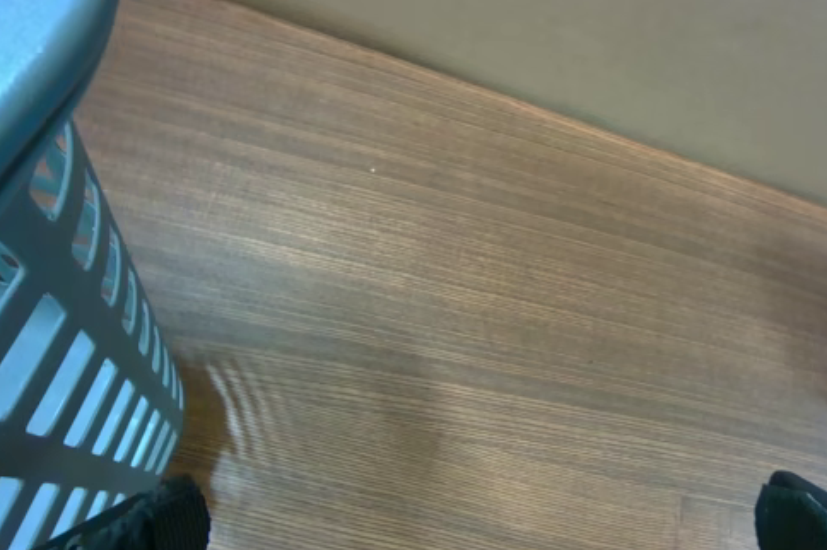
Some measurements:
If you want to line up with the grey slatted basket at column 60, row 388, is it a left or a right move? left
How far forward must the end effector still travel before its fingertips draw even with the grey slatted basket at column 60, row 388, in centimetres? 4.8
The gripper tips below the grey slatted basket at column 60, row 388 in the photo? yes
